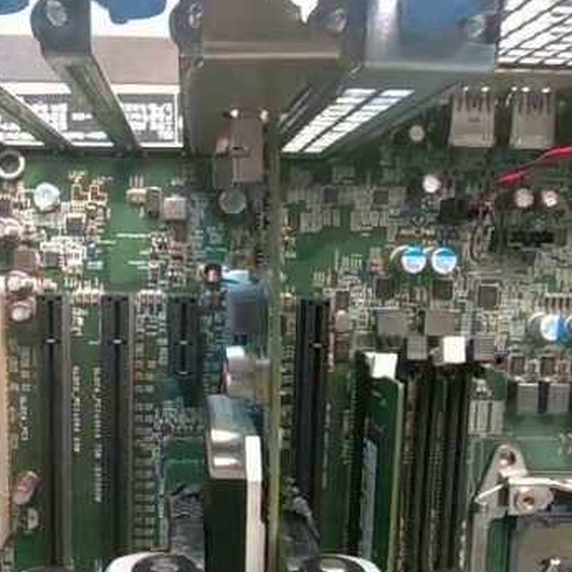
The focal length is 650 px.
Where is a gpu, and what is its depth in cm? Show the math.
Location: (233, 481)
Edge pixels: (205, 543), (263, 543)
Size in pixels = 263 − 205 = 58 px
Real size ≈ 1.2 cm
Distance from the camera = focal length × real size / size in pixels = 650 × 1.2 / 58 = 13.4 cm
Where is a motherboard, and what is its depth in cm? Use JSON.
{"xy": [88, 207], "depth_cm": 20.5}
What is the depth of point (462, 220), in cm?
20.6
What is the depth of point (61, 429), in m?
0.21
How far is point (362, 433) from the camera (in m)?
0.20
